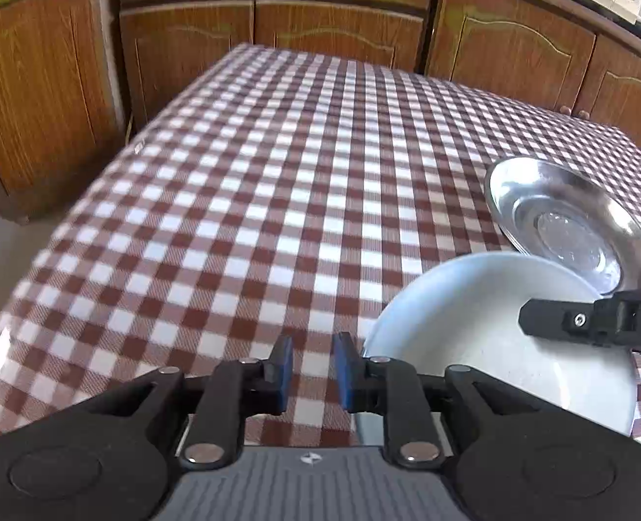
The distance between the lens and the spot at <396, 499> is 52 mm.
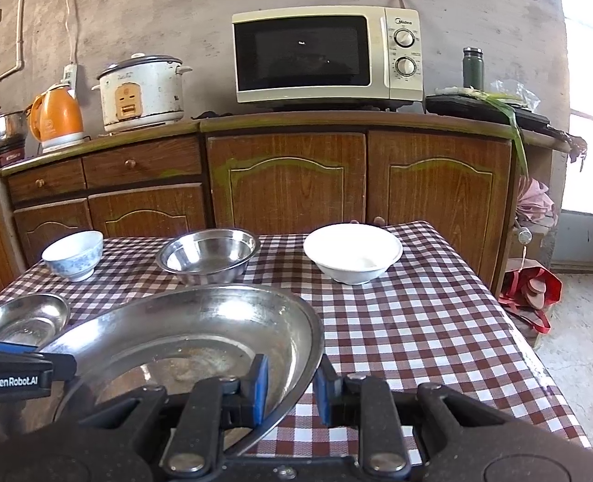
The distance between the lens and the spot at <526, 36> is 977 mm.
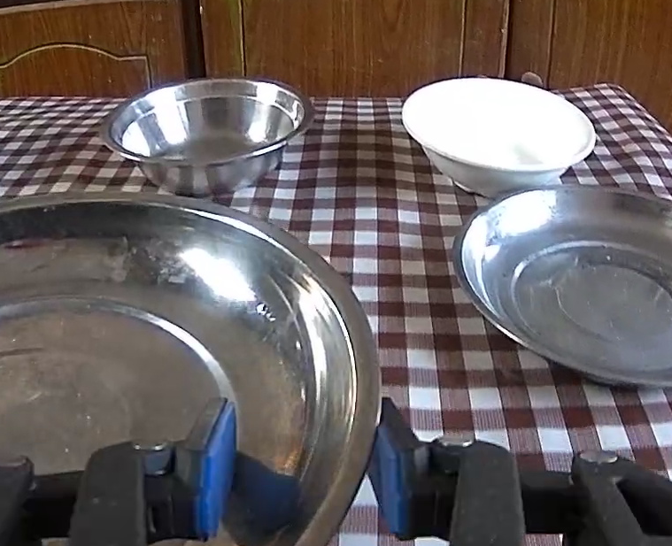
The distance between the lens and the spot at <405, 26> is 744 mm.
